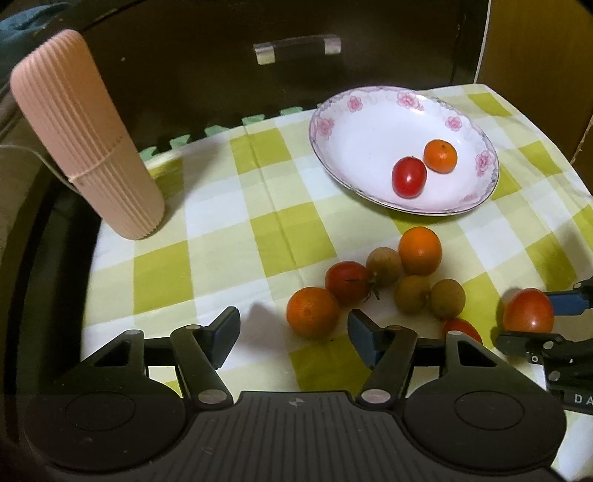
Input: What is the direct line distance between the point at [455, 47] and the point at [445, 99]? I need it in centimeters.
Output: Roughly 8.3 cm in a straight line.
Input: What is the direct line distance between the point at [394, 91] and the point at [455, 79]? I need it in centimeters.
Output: Roughly 14.1 cm in a straight line.
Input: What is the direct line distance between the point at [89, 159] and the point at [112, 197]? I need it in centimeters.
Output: Roughly 4.0 cm in a straight line.
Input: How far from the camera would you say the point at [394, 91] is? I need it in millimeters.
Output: It's roughly 259 mm from the lens.
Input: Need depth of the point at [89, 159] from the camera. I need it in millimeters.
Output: The camera is 137 mm from the point at [89, 159].
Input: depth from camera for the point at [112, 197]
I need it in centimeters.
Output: I'd estimate 17.1 cm.
